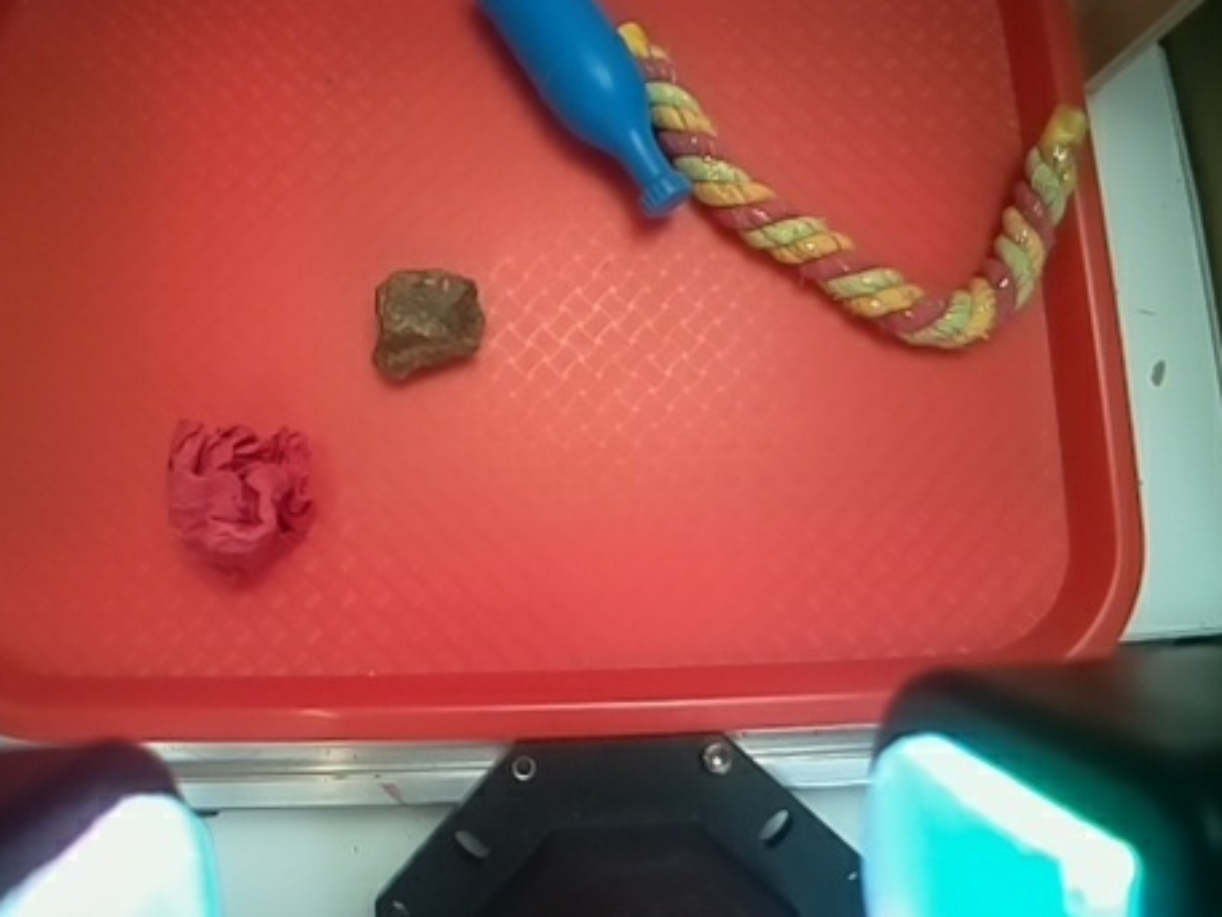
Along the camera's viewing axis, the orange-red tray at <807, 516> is 11.6 inches out.
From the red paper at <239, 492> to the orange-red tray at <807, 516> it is 7.1 inches.
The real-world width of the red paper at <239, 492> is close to 1.7 inches.
